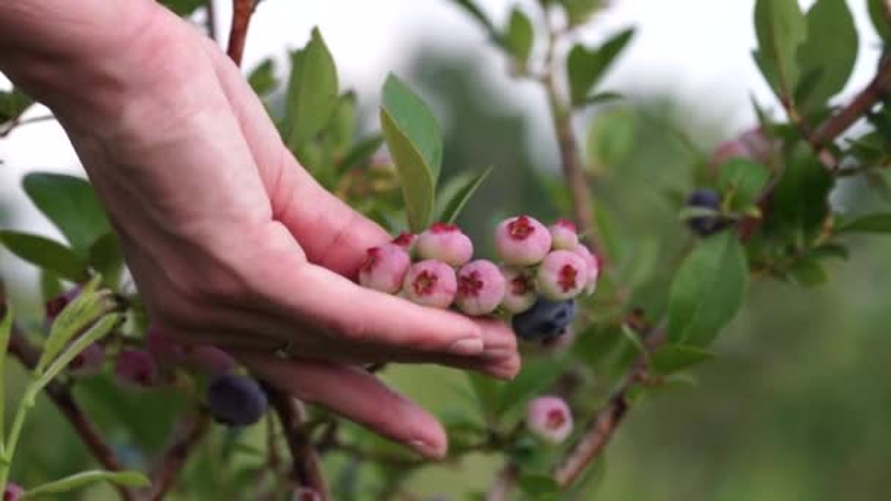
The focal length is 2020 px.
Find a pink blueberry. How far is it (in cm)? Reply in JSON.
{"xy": [444, 245], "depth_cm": 41.8}
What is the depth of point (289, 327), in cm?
40.6
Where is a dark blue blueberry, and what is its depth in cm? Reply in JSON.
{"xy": [544, 320], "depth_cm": 43.2}
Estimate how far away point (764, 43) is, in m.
0.52
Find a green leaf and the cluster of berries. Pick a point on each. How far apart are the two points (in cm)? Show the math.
Green leaf: at (412, 148), depth ≈ 43.6 cm
Cluster of berries: at (488, 283), depth ≈ 41.5 cm
Difference across the image ≈ 3.3 cm
Depth difference = 43.6 - 41.5 = 2.1 cm
Distance = √(difference across the image² + depth difference²) = √(3.3² + 2.1²) = 3.9 cm
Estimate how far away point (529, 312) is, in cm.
43.4
